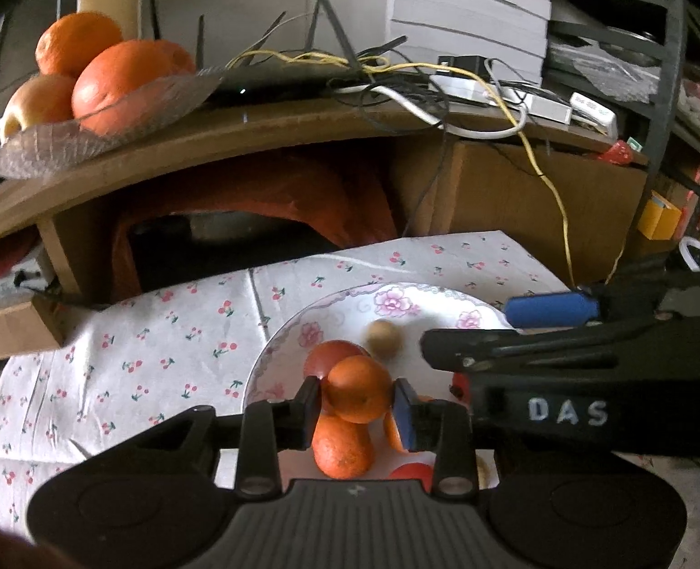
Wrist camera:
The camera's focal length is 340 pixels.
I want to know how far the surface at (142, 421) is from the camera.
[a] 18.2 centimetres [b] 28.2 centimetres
[a]
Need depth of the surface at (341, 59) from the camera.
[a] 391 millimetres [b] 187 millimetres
[a]
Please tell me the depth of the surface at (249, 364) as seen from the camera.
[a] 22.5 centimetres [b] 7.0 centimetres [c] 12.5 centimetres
[a]
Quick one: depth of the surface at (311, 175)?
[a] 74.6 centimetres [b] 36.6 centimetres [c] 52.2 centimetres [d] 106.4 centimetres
[b]
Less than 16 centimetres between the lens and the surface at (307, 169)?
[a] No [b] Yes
[a]
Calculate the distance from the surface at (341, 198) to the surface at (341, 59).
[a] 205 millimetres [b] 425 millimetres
[a]
